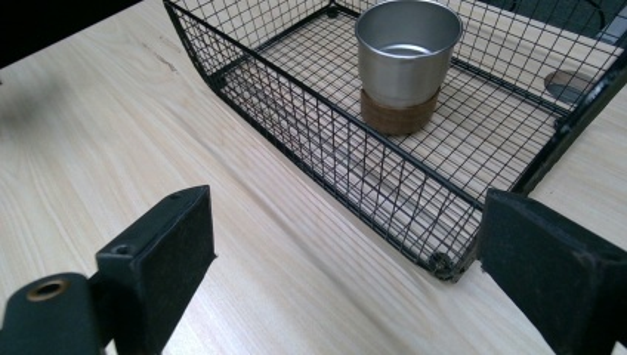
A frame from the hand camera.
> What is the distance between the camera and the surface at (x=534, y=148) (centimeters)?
27.5
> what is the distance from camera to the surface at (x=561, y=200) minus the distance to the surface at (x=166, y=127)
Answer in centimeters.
-9.1
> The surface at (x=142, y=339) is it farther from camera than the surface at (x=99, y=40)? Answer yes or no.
no
